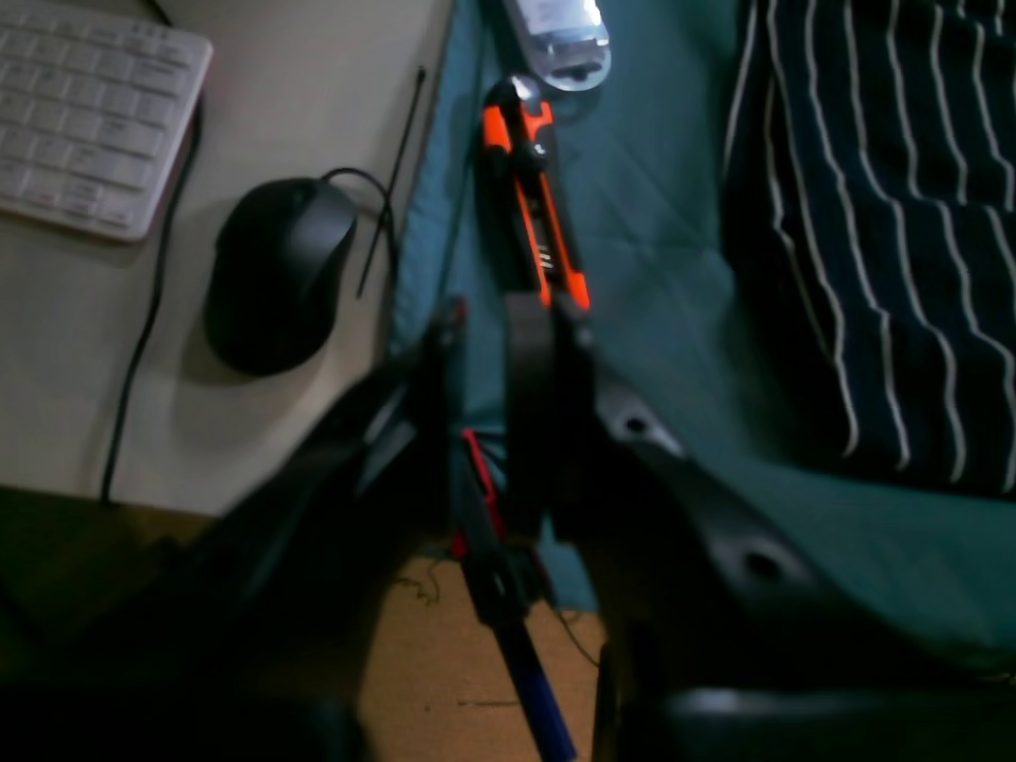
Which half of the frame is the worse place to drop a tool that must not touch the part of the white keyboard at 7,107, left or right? left
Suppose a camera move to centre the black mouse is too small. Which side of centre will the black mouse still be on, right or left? left
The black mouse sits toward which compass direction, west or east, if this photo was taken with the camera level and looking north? west
